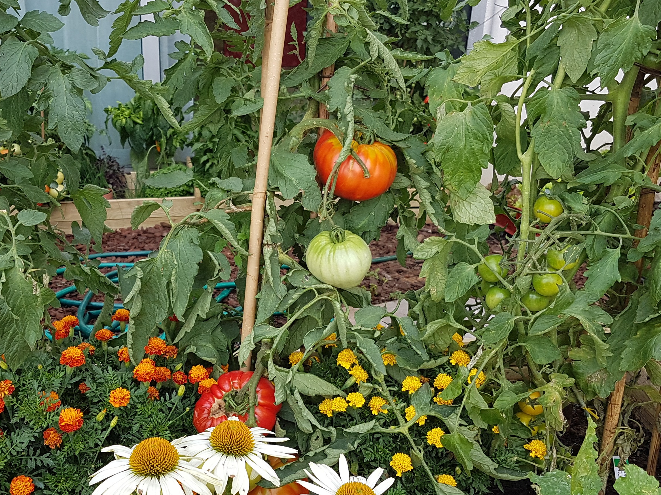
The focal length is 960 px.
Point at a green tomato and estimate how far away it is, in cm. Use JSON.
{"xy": [338, 258], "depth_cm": 108.5}
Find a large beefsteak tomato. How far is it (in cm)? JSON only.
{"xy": [220, 402], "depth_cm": 115.3}
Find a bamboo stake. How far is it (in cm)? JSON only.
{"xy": [272, 87], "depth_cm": 104.9}
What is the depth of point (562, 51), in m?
1.075
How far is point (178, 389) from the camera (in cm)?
124.5
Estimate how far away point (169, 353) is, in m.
1.271
